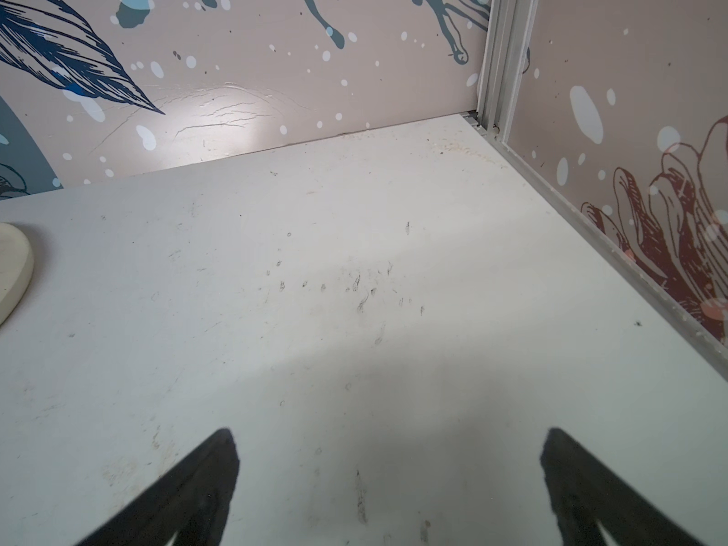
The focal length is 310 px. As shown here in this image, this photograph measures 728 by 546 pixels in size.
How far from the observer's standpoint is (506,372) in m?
0.187

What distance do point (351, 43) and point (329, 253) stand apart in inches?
11.82

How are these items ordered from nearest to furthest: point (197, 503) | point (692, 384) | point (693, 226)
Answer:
point (197, 503) < point (692, 384) < point (693, 226)

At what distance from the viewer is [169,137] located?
1.384 ft

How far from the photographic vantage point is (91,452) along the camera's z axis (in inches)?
7.25

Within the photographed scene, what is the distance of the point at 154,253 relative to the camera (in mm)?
290

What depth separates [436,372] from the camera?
19.2cm

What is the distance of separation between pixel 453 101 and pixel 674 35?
28.4 cm

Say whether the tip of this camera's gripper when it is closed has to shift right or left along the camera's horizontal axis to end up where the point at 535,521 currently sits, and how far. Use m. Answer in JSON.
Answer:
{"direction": "right", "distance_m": 0.073}

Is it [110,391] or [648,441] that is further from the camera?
[110,391]

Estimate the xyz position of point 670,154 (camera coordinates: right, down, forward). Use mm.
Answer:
(264, -95, 241)

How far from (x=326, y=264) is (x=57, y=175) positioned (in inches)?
15.78

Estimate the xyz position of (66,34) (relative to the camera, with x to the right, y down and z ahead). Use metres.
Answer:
(-0.316, -0.238, 0.352)

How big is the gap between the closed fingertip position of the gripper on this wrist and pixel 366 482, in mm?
82

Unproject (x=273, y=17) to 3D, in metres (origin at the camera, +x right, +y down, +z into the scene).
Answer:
(-0.107, -0.287, 0.377)

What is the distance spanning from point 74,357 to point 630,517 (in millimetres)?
302

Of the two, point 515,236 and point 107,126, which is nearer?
point 515,236

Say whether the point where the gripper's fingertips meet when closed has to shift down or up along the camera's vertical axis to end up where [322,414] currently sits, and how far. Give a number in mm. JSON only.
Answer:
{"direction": "down", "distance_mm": 28}

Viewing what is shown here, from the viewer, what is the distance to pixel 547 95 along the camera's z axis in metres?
0.361

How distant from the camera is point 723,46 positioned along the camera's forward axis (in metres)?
0.194

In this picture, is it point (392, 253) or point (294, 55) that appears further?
point (294, 55)

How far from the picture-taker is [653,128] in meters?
0.251

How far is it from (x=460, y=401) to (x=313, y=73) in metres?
0.421

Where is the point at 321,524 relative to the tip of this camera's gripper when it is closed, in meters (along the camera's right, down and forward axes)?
(-0.028, 0.063, 0.055)

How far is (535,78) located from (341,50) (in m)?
0.256

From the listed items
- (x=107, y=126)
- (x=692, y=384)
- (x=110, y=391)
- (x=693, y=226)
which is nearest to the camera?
(x=692, y=384)

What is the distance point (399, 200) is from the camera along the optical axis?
1.019 ft
